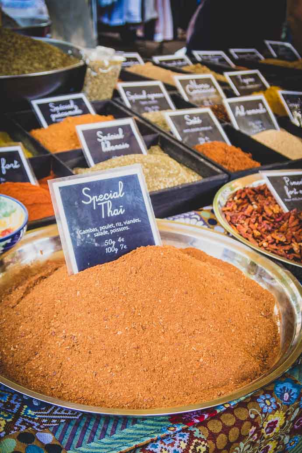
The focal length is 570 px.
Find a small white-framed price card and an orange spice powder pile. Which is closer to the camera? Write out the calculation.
Small white-framed price card: at (103, 215), depth ≈ 79.3 cm
Orange spice powder pile: at (65, 132), depth ≈ 118.1 cm
Depths: 79.3 < 118.1
Closer to the camera: small white-framed price card
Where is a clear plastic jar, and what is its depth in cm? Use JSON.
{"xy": [101, 72], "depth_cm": 139.8}
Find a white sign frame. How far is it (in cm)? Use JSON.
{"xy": [88, 179], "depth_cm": 78.4}
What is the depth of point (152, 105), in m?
1.35
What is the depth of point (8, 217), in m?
0.86
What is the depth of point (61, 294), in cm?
75.5
